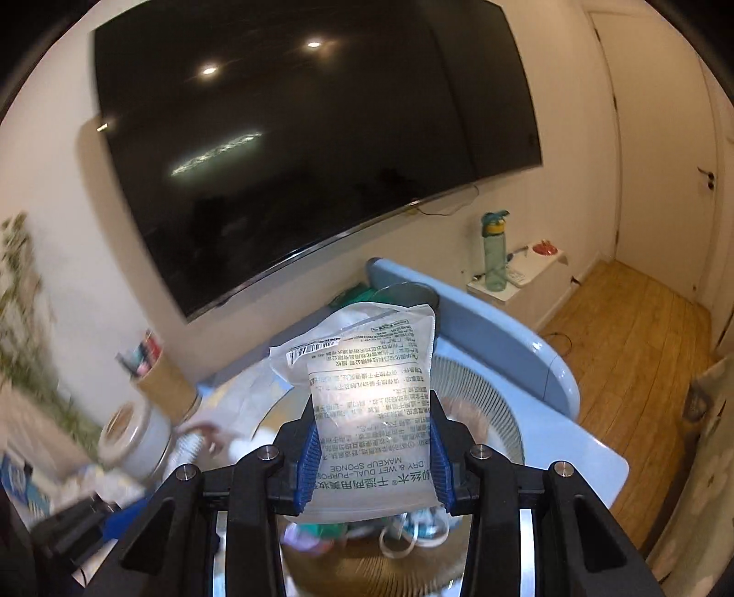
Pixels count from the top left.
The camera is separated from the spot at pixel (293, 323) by 0.561 m.
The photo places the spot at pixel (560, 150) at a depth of 0.735 m.
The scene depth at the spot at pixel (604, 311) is 1.355 m.
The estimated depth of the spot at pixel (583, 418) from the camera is 0.936 m.
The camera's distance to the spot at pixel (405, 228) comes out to 0.599 m.
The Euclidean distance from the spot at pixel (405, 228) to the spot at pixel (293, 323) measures 0.316 m.
